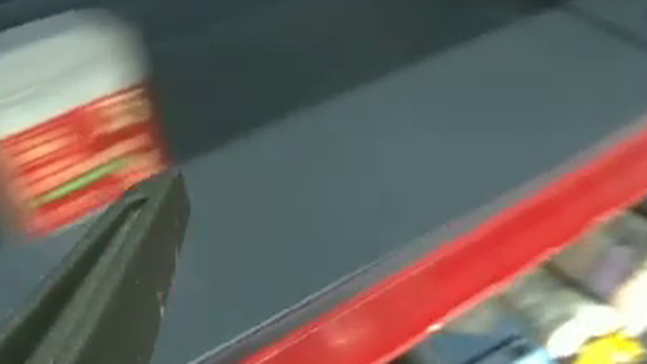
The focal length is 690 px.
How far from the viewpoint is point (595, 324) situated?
2.473ft

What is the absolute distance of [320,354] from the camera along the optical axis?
332 millimetres

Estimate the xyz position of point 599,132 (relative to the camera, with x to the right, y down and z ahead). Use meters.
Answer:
(0.166, -0.030, 0.401)

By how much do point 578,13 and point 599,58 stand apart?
7.3cm

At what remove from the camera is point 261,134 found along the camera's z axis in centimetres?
44.4

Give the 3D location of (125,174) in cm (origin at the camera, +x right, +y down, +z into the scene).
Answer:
(-10.7, -0.3, 39.8)

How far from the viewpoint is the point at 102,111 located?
1.221ft

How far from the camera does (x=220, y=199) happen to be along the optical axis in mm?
397

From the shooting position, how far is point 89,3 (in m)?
0.532

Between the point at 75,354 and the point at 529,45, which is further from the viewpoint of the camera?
the point at 529,45

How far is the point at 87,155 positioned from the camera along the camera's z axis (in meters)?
0.380

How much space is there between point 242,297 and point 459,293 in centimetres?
11.5

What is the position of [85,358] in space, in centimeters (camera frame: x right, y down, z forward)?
(-3.1, 2.4, 9.5)

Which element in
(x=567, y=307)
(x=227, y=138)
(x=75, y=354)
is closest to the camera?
(x=75, y=354)

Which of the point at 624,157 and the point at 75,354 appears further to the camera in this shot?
the point at 624,157

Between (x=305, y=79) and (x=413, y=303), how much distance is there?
0.202 meters

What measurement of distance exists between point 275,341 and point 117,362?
0.727 feet

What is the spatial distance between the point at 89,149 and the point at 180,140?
0.077m

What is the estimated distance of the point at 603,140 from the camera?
397mm

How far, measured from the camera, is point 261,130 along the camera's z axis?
446mm

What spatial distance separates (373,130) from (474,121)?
0.064 m

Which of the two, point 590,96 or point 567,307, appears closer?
point 590,96

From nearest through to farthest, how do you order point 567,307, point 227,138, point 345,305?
point 345,305, point 227,138, point 567,307
